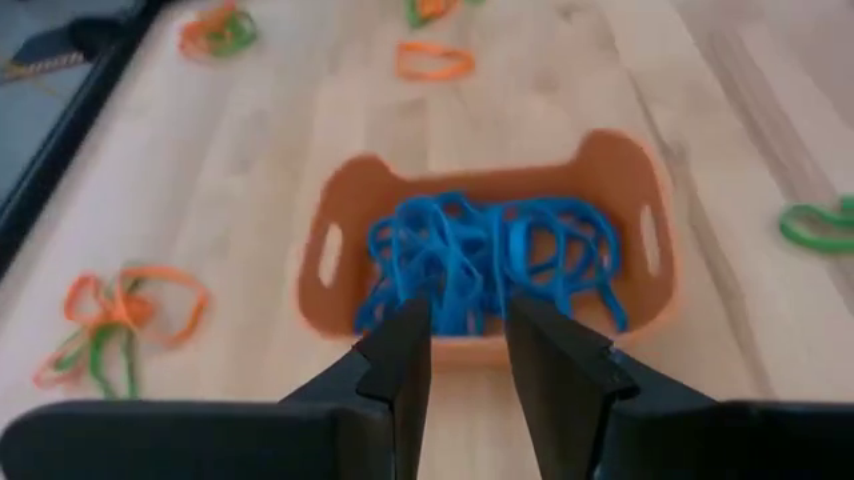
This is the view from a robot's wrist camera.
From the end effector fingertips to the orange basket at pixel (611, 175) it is 5.2 inches.
